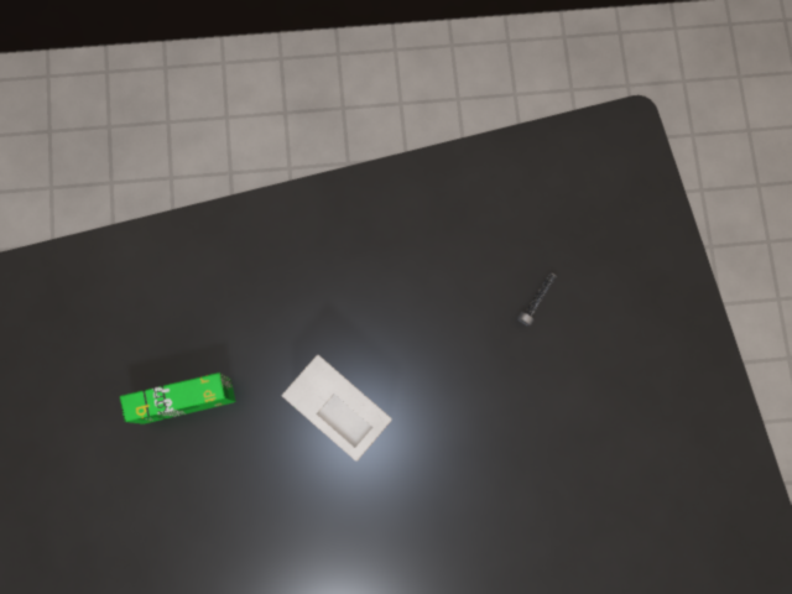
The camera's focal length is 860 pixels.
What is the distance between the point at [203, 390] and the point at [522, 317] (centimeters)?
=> 22 cm
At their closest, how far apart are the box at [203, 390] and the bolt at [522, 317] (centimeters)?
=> 21 cm
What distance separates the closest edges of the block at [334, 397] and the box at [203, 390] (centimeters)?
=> 4 cm
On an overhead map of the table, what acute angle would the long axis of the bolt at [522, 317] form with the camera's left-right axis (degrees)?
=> 57 degrees
